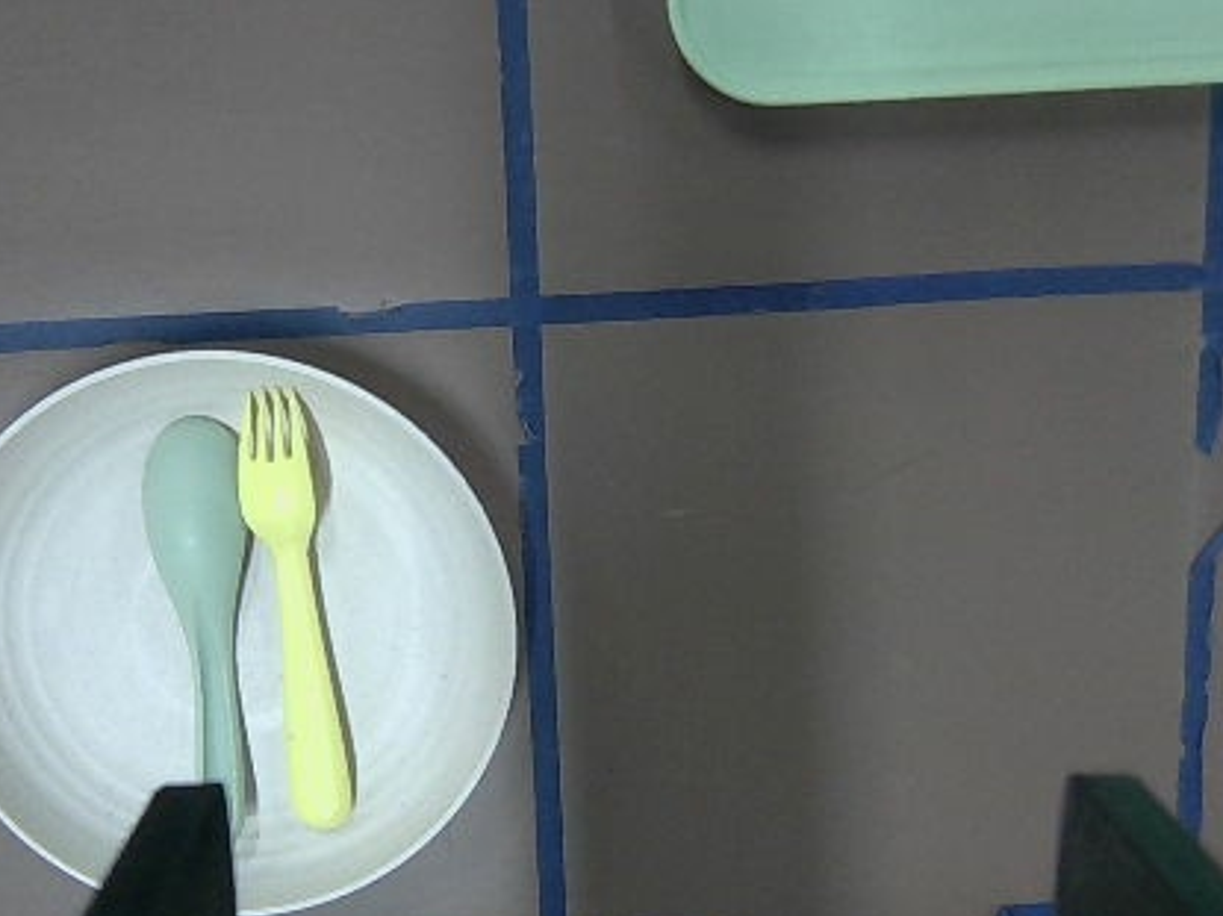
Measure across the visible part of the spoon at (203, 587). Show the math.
Physical span ≈ 15.0 cm
Opposite edges: (183, 420), (233, 838)
Span in the image = √((233 − 183)² + (838 − 420)²) = 421 px
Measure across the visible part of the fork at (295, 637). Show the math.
Physical span ≈ 15.5 cm
Opposite edges: (263, 389), (320, 830)
Span in the image = √((320 − 263)² + (830 − 389)²) = 445 px
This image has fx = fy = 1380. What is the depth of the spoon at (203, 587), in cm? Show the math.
Depth = focal length × physical span ÷ span in the image = 1380 × 15.0 ÷ 421 = 49.2 cm
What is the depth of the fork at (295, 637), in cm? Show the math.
Depth = focal length × physical span ÷ span in the image = 1380 × 15.5 ÷ 445 = 48.1 cm
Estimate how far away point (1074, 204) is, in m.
0.463
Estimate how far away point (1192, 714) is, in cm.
50.1
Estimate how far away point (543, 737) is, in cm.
49.7
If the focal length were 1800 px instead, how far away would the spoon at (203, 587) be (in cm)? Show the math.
Depth = focal length × physical span ÷ span in the image = 1800 × 15.0 ÷ 421 = 64.1 cm
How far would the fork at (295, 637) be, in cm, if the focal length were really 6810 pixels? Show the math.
Depth = focal length × physical span ÷ span in the image = 6810 × 15.5 ÷ 445 = 237.2 cm
